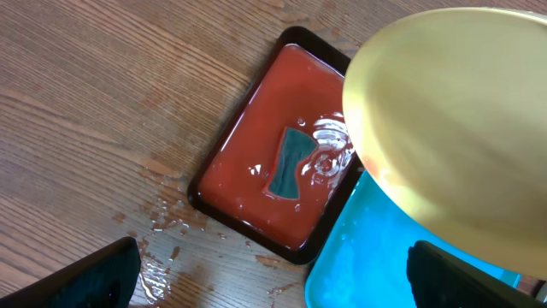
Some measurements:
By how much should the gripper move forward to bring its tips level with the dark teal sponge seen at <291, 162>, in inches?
10.7 inches
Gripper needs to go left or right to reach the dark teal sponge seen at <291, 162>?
Right
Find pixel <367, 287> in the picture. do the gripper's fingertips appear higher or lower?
Higher
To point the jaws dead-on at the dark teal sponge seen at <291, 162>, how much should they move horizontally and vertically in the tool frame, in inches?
Right: 0.9 inches, down: 4.3 inches
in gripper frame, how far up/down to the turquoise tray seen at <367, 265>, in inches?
Down: 9.9 inches
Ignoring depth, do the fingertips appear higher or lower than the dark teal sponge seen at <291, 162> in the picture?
Lower
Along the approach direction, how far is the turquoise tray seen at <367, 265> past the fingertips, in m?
0.222 metres
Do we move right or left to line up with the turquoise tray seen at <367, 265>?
Right
